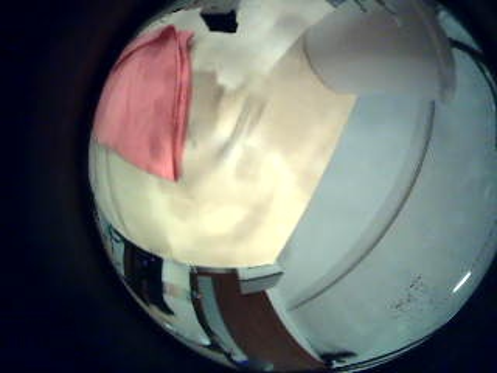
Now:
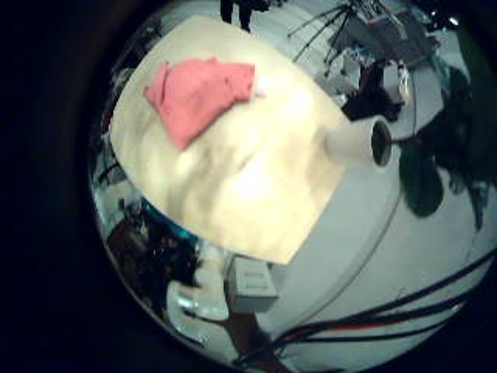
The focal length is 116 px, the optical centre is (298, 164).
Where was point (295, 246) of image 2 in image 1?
[279, 245]
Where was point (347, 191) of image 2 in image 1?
[350, 146]
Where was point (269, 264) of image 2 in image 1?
hidden
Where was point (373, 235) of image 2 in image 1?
[388, 207]
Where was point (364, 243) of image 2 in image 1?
[376, 216]
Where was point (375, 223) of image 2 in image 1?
[391, 190]
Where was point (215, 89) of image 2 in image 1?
out of view
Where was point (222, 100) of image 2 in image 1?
out of view
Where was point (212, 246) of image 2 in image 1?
[168, 261]
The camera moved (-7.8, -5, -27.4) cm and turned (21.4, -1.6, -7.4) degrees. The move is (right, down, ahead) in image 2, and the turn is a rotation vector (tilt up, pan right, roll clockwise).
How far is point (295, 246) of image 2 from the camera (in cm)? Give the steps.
Same point in image 1: (279, 245)
Lens distortion: too large to triangulate
Depth ≈ 47.5 cm
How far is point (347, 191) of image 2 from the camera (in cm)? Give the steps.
Same point in image 1: (350, 146)
Lens distortion: small
Without the rotation = (350, 146) rotated by (-21.4, 1.6, 7.4) degrees = (354, 197)
Shift in x = 354 − 347 = 7 px, too small to triangulate
Depth ≈ 94.3 cm
